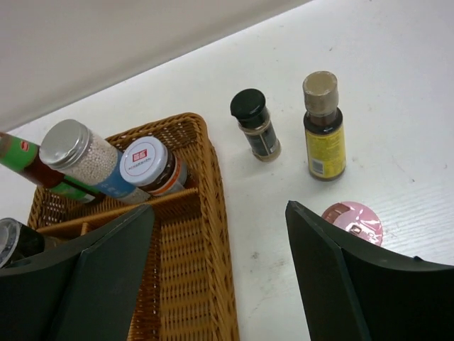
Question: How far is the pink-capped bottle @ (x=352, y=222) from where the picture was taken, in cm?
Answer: Along the camera's viewing axis, the pink-capped bottle @ (x=352, y=222) is 21.5 centimetres out.

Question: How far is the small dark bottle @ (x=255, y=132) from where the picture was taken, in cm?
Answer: Along the camera's viewing axis, the small dark bottle @ (x=255, y=132) is 32.9 centimetres out.

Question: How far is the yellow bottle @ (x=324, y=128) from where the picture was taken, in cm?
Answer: Along the camera's viewing axis, the yellow bottle @ (x=324, y=128) is 26.0 centimetres out.

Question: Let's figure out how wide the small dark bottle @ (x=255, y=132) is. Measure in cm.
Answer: From the image, the width of the small dark bottle @ (x=255, y=132) is estimated at 3.5 centimetres.

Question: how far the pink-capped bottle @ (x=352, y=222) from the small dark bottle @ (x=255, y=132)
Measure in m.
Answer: The distance separating the pink-capped bottle @ (x=352, y=222) and the small dark bottle @ (x=255, y=132) is roughly 0.157 metres.

